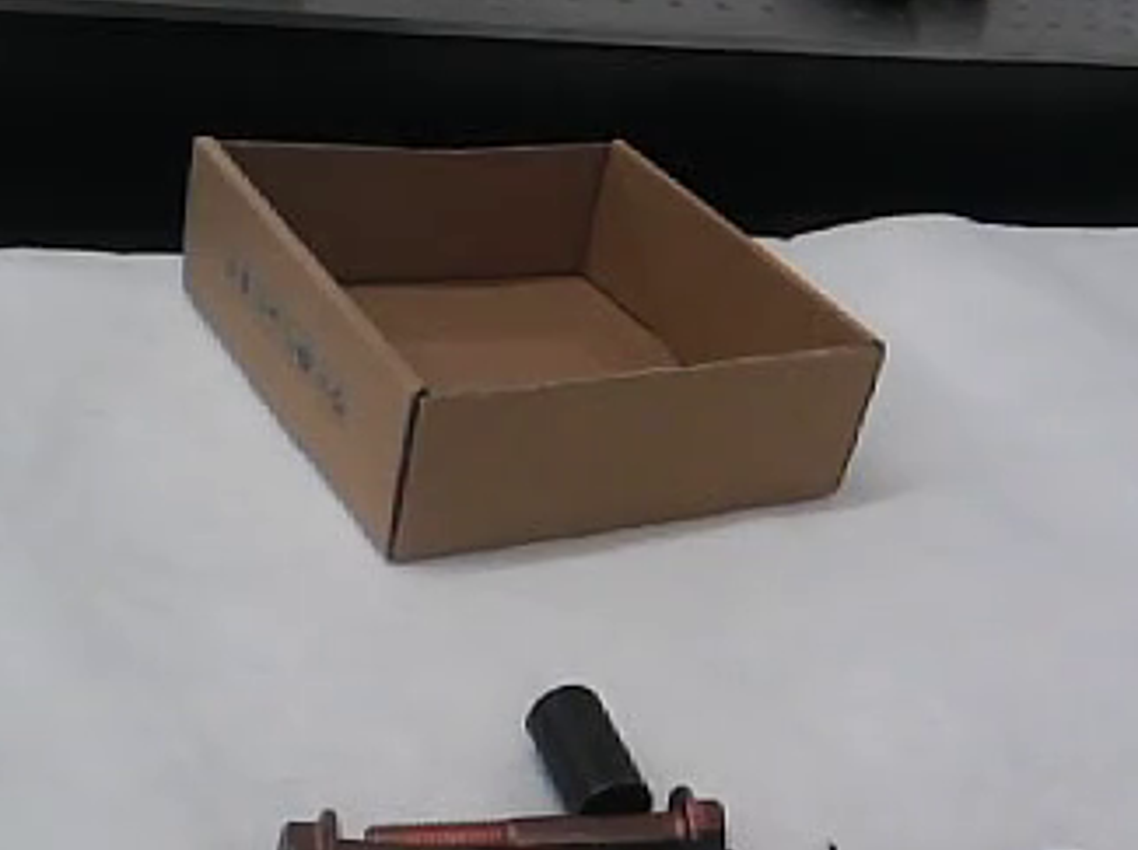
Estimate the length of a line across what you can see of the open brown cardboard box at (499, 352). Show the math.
True size ≈ 18.5 cm
Edges: (227, 348), (885, 359)
Size in the image = √((885 - 227)² + (359 - 348)²) = 658 px
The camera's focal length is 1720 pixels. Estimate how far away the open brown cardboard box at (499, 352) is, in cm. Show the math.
Depth = focal length · true size / size in the image = 1720 · 18.5 / 658 = 48.4 cm
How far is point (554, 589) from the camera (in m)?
0.439
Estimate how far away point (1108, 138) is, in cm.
83.5
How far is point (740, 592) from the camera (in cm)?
45.7
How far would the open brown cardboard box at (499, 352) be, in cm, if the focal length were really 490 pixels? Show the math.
Depth = focal length · true size / size in the image = 490 · 18.5 / 658 = 13.8 cm
